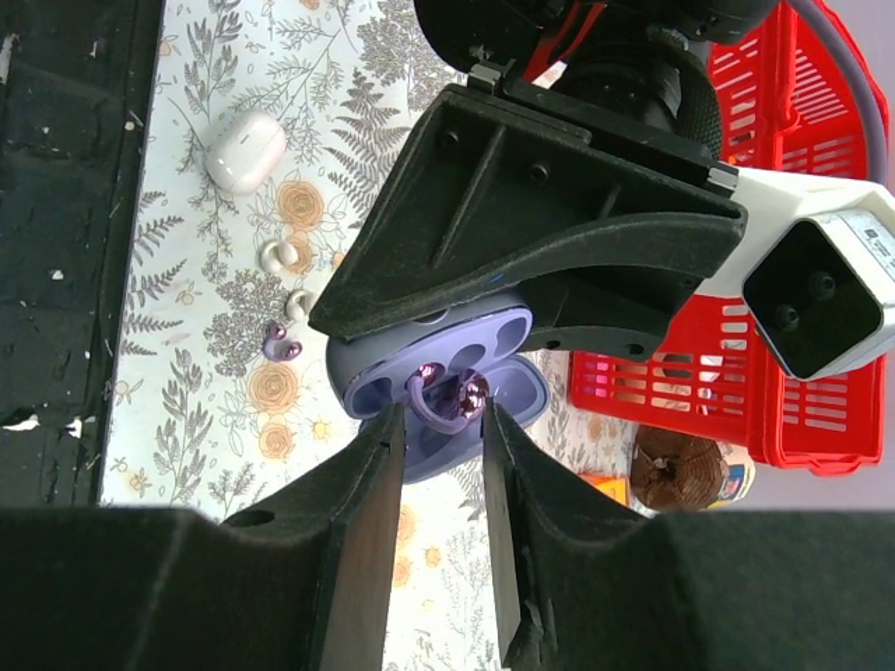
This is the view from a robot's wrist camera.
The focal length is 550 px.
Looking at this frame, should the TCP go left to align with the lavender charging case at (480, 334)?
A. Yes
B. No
B

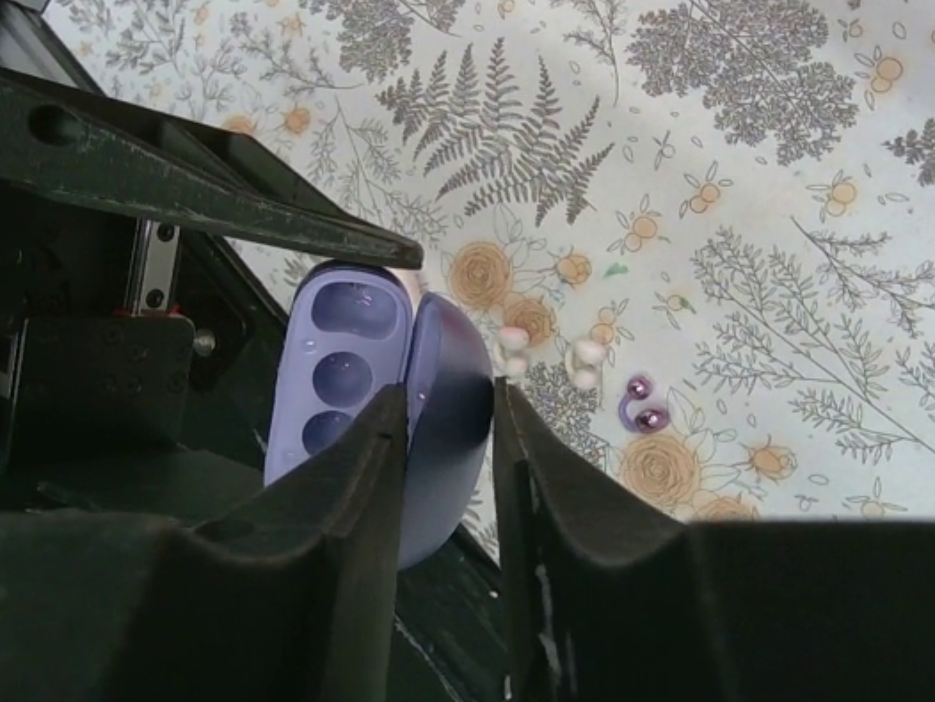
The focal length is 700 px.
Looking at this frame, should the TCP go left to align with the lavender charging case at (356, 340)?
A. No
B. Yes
B

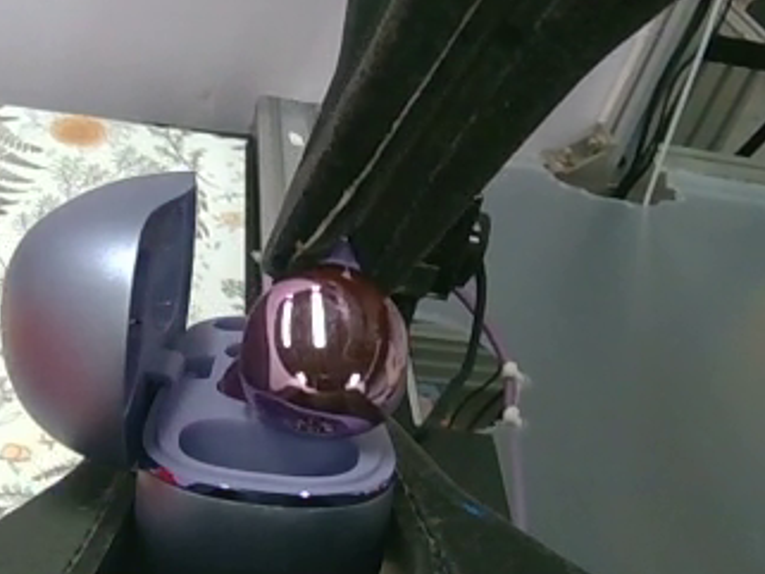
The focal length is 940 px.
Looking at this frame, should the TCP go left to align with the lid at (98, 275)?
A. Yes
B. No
A

